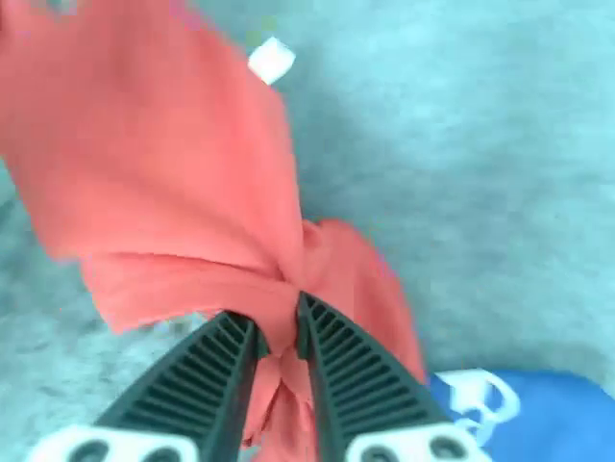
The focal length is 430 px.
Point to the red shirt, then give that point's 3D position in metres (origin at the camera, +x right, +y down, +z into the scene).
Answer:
(174, 184), at (-0.052, -0.017, 0.158)

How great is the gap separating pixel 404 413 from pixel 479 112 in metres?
0.204

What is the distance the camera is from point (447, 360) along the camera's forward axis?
10.17 inches

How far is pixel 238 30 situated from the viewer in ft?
0.730

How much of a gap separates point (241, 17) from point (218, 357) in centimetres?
18.4

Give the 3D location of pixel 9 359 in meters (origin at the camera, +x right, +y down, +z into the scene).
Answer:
(-0.161, 0.067, 0.226)

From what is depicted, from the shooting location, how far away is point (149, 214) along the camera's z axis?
153 mm

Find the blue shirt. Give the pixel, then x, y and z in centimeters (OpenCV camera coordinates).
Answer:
(519,415), at (10.8, 9.8, 23.3)

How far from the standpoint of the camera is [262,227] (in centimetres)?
15.5

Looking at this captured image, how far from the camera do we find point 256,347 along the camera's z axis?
0.118m

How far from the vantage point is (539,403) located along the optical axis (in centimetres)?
23.1

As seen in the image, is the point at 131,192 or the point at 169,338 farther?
the point at 169,338

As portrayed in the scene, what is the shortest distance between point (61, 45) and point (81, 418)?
0.187 metres

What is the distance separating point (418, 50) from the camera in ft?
0.773

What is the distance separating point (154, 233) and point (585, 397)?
0.230 m

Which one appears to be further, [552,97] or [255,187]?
[552,97]

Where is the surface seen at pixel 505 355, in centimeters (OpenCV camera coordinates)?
(11.4, 7.5, 26.4)

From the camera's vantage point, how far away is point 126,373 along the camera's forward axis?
23.5cm

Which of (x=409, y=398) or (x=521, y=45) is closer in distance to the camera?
(x=409, y=398)
